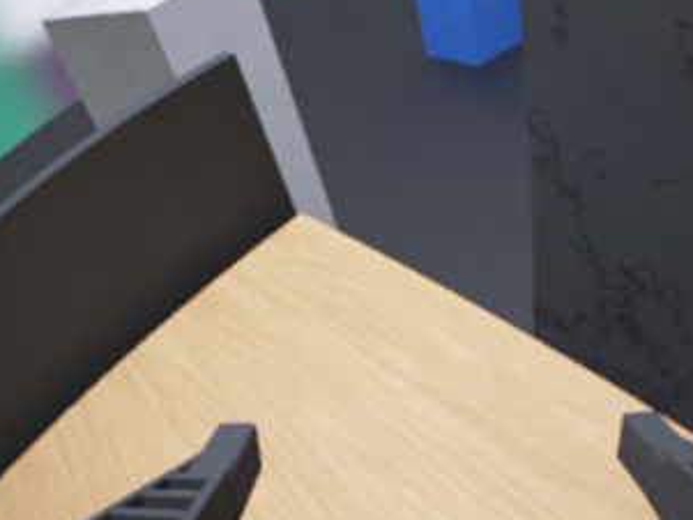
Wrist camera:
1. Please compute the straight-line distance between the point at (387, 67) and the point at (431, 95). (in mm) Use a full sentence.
From the point at (387, 67) to the point at (431, 95) it is 430 millimetres.
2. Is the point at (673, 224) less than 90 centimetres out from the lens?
yes
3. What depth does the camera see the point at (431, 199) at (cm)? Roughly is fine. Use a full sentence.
From the viewpoint of this photo, the point at (431, 199) is 177 centimetres away.
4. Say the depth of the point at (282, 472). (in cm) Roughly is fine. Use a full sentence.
From the lens, the point at (282, 472) is about 31 centimetres away.
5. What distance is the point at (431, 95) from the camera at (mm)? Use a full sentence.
From where the picture was taken, the point at (431, 95) is about 2311 millimetres away.
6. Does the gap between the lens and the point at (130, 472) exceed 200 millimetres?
yes
